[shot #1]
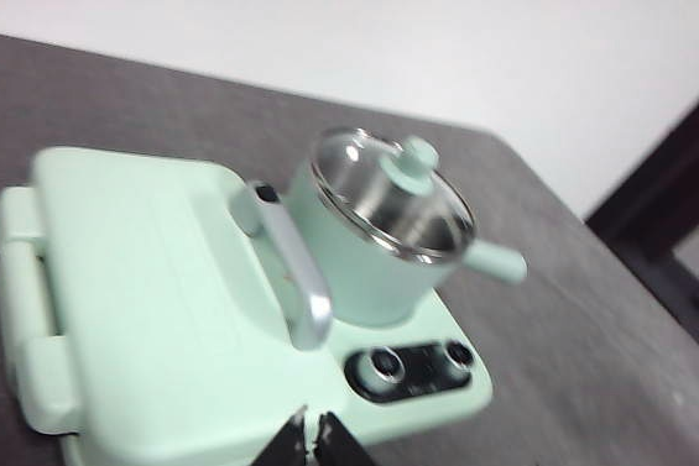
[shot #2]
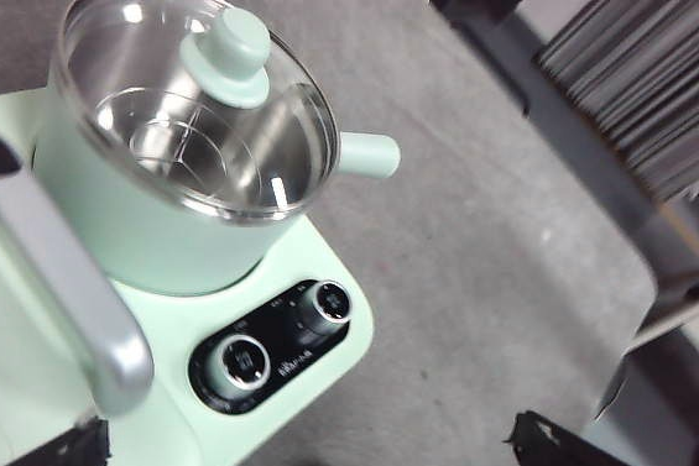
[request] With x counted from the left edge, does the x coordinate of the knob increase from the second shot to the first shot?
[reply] yes
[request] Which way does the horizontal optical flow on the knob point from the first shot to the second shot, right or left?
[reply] left
